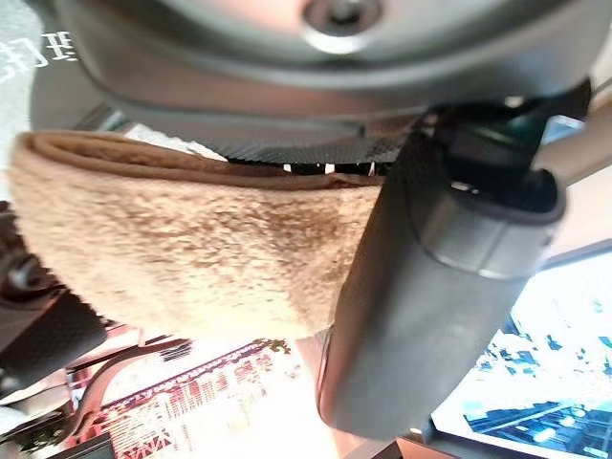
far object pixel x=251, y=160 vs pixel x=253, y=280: pixel x=253, y=280
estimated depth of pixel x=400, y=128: 6 cm
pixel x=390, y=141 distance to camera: 7 cm
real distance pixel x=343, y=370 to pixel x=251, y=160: 7 cm
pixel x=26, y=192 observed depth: 10 cm
